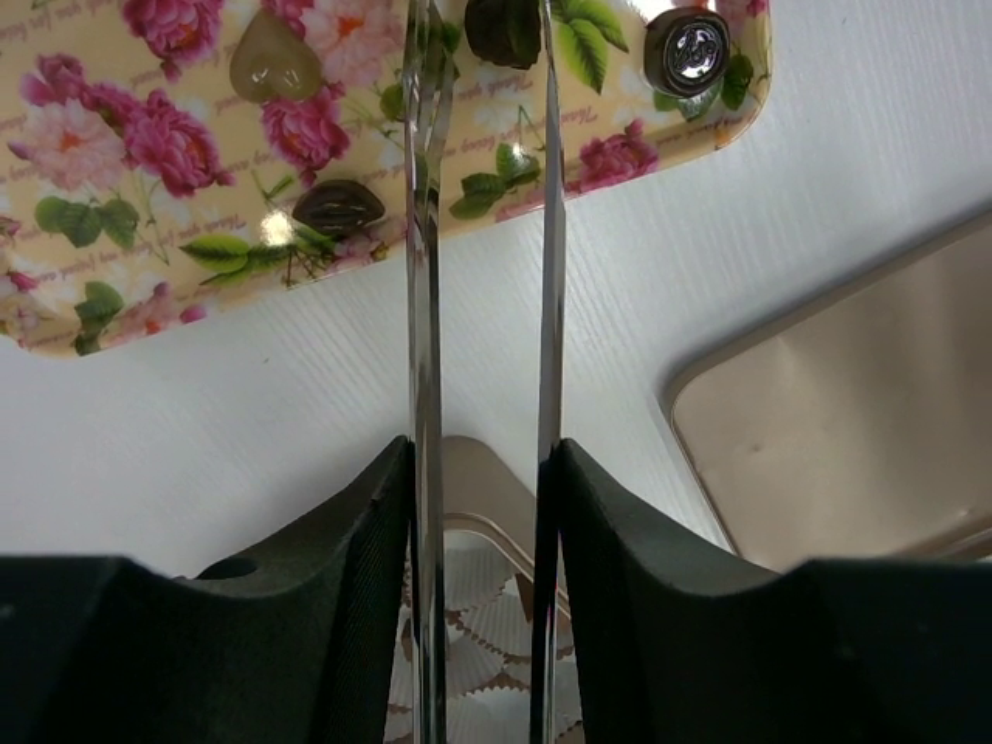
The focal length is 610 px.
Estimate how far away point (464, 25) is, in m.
0.20
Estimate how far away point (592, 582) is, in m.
0.09
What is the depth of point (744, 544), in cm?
31.8
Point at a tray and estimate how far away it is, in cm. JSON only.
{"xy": [93, 202], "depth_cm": 22.0}
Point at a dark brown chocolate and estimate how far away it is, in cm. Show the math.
Position in the image: (506, 30)
Edges: (465, 34), (540, 34)
Size in the image = 540 - 465 = 75 px
Actual size: about 2.5 cm
Distance from the camera = focal length * actual size / size in the image = 610 * 2.5 / 75 = 20.3 cm
